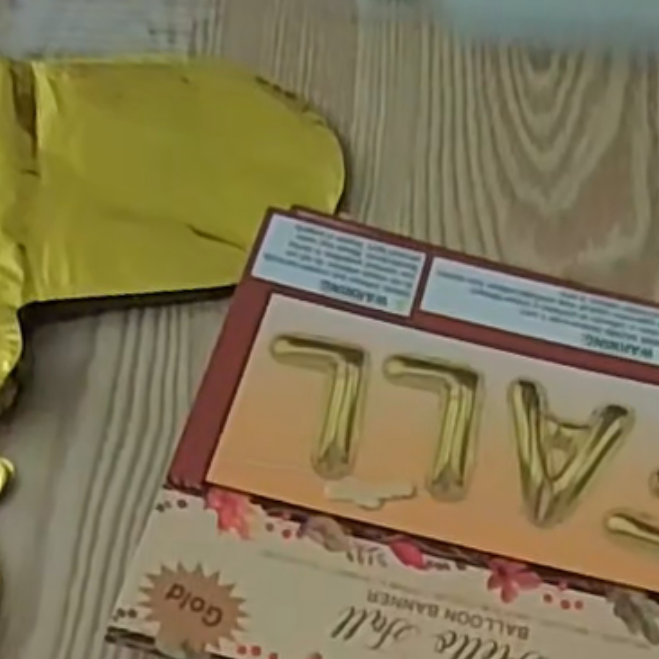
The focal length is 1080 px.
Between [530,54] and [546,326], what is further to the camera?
[530,54]

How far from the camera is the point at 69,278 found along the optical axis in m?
0.39

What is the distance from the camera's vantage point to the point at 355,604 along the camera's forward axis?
12.62 inches

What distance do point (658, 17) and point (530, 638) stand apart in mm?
356

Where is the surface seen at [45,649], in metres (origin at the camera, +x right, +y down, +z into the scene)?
(-0.086, 0.097, 0.325)

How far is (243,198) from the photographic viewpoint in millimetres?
419

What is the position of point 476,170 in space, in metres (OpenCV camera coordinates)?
(0.058, -0.063, 0.428)

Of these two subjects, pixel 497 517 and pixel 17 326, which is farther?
pixel 17 326

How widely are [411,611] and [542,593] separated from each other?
0.04m

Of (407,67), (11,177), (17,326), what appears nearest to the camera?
(17,326)

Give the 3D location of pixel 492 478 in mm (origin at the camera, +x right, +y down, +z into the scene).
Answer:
(52, 48, 342)

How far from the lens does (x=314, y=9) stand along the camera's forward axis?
0.48 meters

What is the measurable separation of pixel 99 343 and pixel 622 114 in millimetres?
228

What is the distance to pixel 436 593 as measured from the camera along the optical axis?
0.32 meters

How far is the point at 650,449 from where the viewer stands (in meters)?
0.35

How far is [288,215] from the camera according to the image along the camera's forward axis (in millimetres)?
397

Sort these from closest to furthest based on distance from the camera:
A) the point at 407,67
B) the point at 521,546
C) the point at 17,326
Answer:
the point at 521,546, the point at 17,326, the point at 407,67

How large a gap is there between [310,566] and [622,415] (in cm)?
11.6

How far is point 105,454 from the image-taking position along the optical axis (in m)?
0.36

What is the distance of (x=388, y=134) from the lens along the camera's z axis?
43.9 cm

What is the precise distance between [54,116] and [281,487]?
0.19 meters

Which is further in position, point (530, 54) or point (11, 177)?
point (530, 54)

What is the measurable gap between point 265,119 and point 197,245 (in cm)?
6.9
